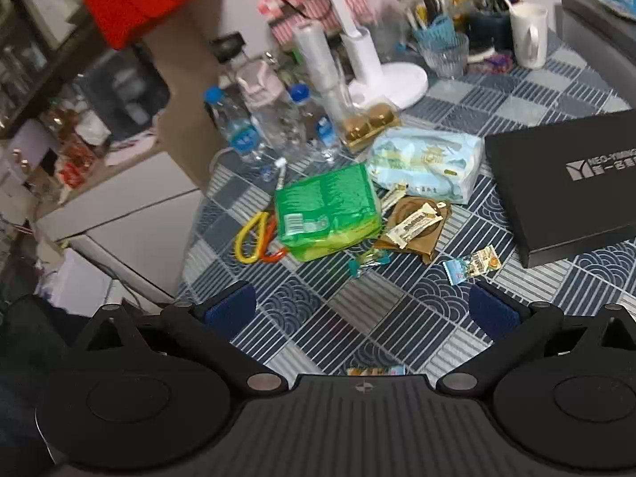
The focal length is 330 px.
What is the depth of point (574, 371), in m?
0.053
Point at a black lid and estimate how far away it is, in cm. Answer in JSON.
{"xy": [597, 179], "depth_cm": 35.3}
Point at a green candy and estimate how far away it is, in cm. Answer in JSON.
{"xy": [370, 260], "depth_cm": 41.5}
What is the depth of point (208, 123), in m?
0.795
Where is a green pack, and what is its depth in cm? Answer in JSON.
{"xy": [327, 205], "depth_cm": 43.8}
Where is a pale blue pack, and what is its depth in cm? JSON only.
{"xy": [425, 161], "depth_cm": 43.8}
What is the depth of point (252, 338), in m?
0.409
